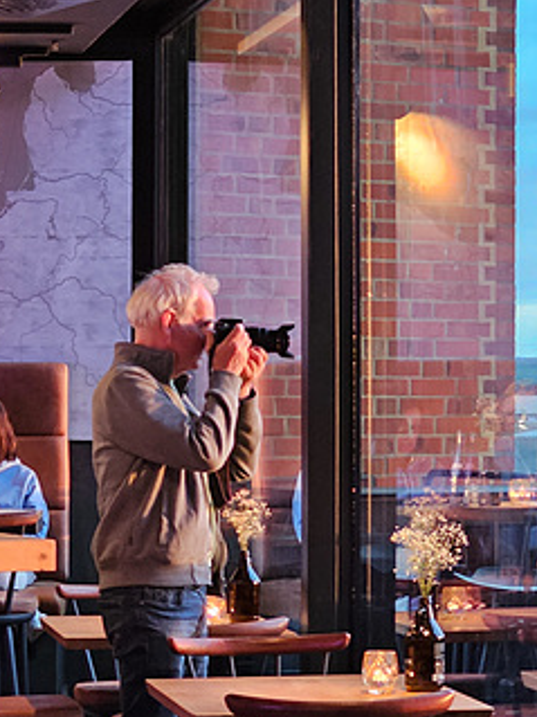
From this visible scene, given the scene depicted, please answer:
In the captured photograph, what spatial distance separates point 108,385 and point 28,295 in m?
3.65

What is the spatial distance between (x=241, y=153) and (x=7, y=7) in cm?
106

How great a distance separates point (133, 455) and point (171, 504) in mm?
174

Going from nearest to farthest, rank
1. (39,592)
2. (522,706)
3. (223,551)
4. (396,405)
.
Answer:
(522,706) → (396,405) → (223,551) → (39,592)

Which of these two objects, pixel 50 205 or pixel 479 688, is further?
pixel 50 205

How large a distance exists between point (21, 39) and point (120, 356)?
10.1ft

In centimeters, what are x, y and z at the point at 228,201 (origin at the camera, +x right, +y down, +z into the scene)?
(-16, -63, 730)

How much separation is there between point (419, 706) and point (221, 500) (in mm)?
1430

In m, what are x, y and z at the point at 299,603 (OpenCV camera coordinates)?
(0.11, 0.83, 6.18)

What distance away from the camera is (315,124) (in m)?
5.86

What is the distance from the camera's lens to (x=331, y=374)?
5.81 m

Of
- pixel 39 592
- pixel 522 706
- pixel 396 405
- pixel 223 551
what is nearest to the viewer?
pixel 522 706

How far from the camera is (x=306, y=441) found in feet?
19.1

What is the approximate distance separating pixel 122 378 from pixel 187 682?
874mm

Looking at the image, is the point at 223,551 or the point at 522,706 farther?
the point at 223,551

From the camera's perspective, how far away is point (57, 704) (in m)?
5.89

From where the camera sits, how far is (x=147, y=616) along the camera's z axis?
4.94 metres

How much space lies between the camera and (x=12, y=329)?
28.2ft

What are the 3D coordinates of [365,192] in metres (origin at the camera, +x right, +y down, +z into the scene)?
(0.30, -0.52, 5.72)

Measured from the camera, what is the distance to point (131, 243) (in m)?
8.58

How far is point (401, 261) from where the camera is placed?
5380 mm

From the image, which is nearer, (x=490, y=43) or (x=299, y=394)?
(x=490, y=43)

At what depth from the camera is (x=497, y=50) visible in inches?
182
